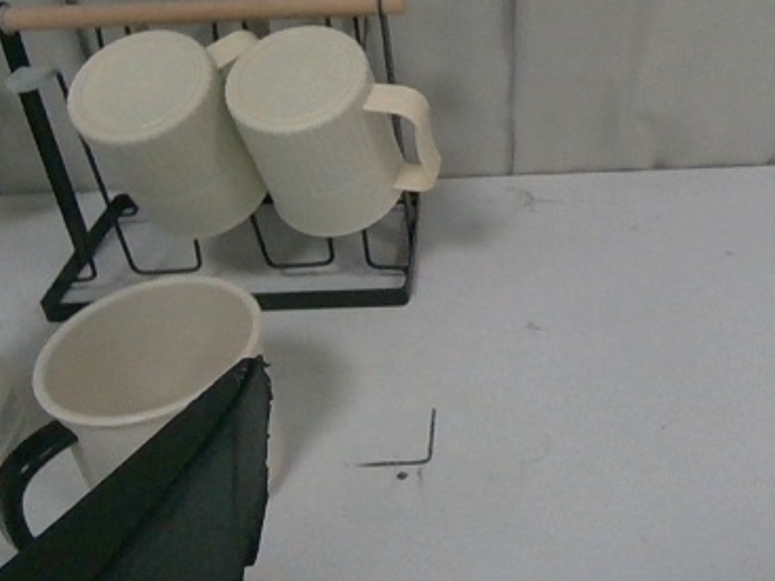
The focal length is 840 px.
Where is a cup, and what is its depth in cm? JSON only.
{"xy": [146, 99], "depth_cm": 41.5}
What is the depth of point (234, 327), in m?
0.394
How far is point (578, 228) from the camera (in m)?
0.582
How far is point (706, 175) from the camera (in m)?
0.640
